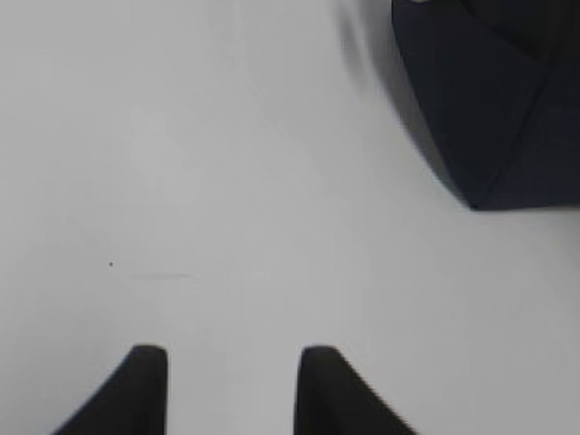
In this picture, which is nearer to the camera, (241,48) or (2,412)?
(2,412)

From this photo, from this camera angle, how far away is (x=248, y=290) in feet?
1.331

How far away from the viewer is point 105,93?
0.499m

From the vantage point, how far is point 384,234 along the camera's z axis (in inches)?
17.39

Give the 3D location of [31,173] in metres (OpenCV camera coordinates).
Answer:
(-0.165, -0.028, 0.444)

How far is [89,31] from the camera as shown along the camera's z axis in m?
0.542

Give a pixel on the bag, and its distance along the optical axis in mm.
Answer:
[543, 92], 386 mm

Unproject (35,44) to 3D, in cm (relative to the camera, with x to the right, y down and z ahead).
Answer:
(-19.2, -13.1, 52.6)

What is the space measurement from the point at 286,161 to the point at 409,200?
3.27 inches

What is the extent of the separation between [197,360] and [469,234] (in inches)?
7.31

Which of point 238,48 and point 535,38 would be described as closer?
point 535,38

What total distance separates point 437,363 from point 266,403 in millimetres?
95

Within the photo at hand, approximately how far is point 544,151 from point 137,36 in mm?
304

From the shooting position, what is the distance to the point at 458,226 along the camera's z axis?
45.2cm

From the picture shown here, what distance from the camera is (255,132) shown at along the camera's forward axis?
0.488m

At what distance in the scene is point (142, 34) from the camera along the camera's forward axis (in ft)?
1.787

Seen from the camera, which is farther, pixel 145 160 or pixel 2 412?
pixel 145 160

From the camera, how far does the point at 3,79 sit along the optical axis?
0.498m
